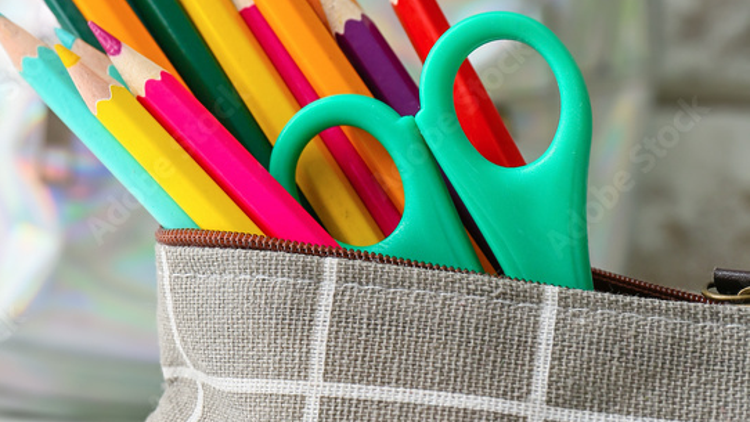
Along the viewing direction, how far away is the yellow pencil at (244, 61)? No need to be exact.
about 36 cm
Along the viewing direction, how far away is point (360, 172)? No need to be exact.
about 36 cm
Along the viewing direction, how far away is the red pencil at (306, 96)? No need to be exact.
about 36 cm
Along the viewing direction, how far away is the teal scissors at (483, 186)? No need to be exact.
about 34 cm
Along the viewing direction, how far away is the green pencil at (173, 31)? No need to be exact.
about 36 cm
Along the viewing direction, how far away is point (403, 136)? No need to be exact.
about 34 cm
